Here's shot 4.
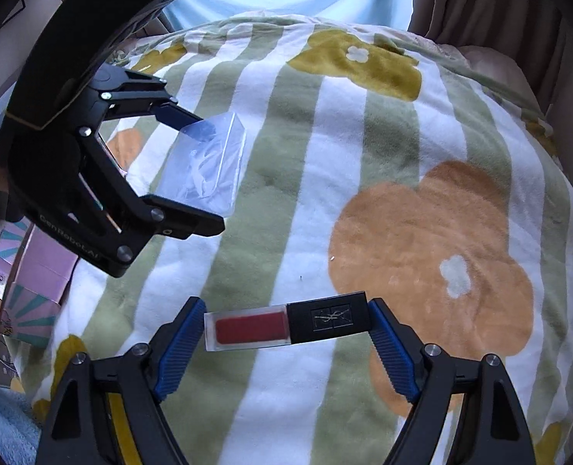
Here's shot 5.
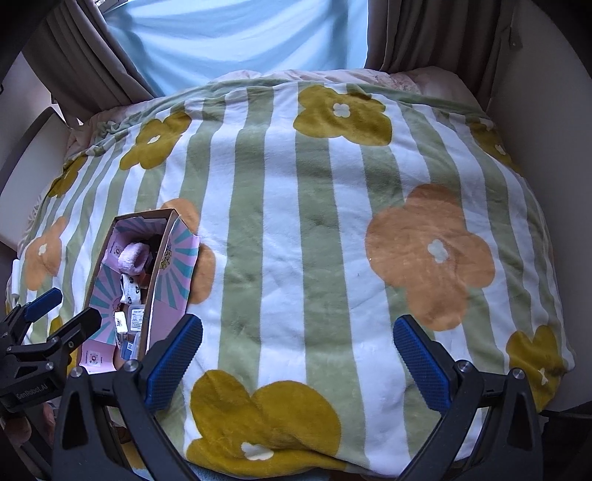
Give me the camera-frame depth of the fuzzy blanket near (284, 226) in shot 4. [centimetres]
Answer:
The fuzzy blanket near (284, 226) in shot 4 sits about 24.4 cm away.
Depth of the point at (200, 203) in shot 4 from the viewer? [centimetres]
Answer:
It's roughly 14.5 cm from the lens.
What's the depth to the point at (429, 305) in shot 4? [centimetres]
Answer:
Roughly 18.3 cm from the viewpoint.
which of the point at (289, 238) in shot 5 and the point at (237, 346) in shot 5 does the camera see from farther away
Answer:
My answer is the point at (289, 238) in shot 5.
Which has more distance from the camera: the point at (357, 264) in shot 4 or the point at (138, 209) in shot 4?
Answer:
The more distant is the point at (357, 264) in shot 4.
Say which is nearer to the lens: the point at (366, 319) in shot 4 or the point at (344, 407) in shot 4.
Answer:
The nearer one is the point at (366, 319) in shot 4.
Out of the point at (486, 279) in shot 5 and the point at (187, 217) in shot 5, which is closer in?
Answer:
The point at (486, 279) in shot 5, it seems.
